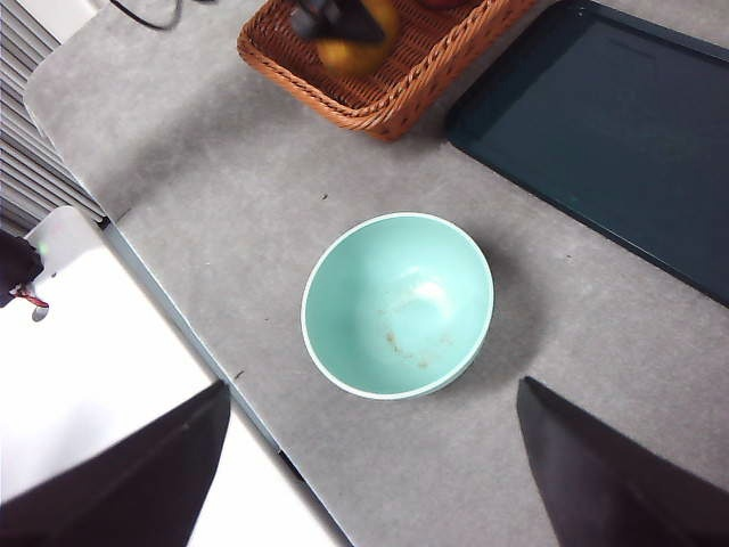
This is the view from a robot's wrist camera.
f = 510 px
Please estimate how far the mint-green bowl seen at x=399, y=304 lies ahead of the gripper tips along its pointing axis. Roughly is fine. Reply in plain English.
About 23 cm along the axis.

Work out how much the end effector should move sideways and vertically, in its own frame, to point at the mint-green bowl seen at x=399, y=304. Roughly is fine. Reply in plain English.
The in-plane displacement from the gripper axis to the mint-green bowl seen at x=399, y=304 amounts to 2 cm to the right and 8 cm down.

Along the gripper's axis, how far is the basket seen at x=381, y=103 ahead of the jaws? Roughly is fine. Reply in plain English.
28 cm ahead.

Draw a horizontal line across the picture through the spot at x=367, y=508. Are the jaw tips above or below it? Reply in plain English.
The jaw tips appear above the spot at x=367, y=508 in the picture.

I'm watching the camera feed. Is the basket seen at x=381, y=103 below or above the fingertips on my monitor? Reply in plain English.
The basket seen at x=381, y=103 appears above the fingertips in the picture.

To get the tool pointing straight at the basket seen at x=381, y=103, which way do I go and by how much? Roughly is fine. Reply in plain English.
It needs 0 cm to the right and 5 cm up.

